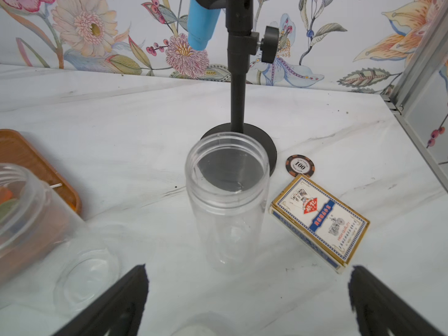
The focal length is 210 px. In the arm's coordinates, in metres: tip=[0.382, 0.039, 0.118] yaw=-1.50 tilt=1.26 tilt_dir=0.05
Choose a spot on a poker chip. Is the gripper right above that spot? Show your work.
Poker chip: pixel (299, 164)
Where the gripper would land: (242, 327)
Error right in the picture ≈ 0.073 m
Error up in the picture ≈ 0.170 m
Picture right, in the arm's axes = (cos(yaw), sin(yaw)) = (cos(-1.50), sin(-1.50)) = (0.071, -0.997)
Picture up, in the arm's axes = (-sin(yaw), cos(yaw)) = (0.997, 0.071)
Move = error right · picture right + error up · picture up = 0.073 · (0.071, -0.997) + 0.170 · (0.997, 0.071) = (0.175, -0.061) m
Target = tip + move = (0.382, 0.039) + (0.175, -0.061) = (0.557, -0.022) m
Distance to move = √(0.175² + (-0.061)²) = 0.185 m
Lined up (within 0.02 m)? 0.185 ≥ 0.02, so no
